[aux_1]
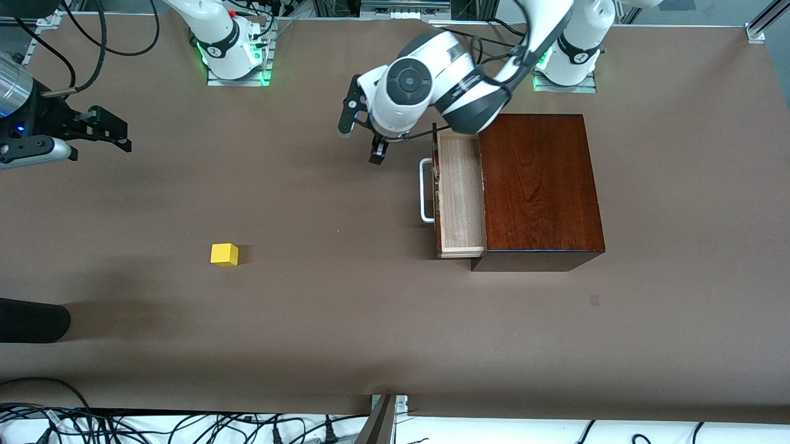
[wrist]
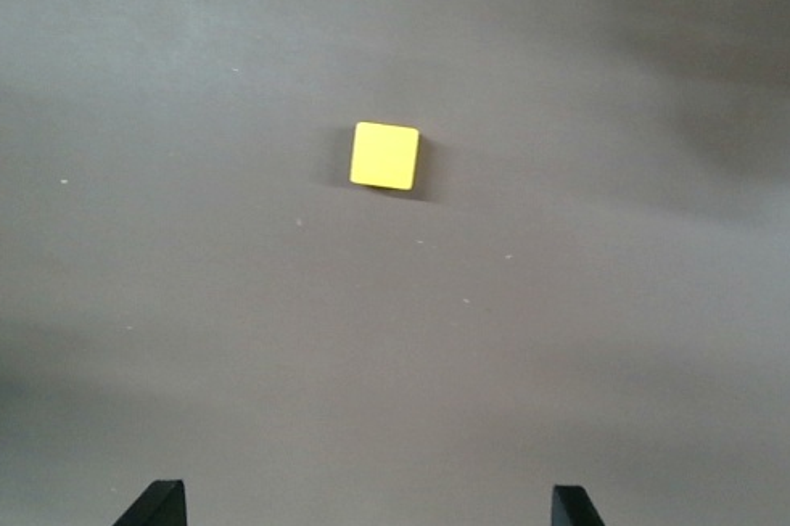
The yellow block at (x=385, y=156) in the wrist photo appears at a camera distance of 0.511 metres.
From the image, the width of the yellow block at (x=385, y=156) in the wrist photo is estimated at 0.054 metres.
